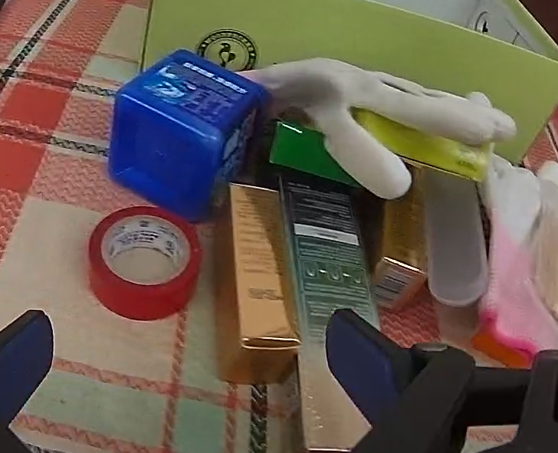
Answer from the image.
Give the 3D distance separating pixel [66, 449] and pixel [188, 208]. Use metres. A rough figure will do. Somewhere around 0.12 meters.
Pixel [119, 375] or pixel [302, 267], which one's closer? pixel [119, 375]
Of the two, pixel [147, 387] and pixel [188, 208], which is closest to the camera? Pixel [147, 387] is nearer the lens.
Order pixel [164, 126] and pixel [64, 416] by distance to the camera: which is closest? Pixel [64, 416] is in front.
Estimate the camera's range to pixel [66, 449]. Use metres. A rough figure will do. About 0.18 meters.
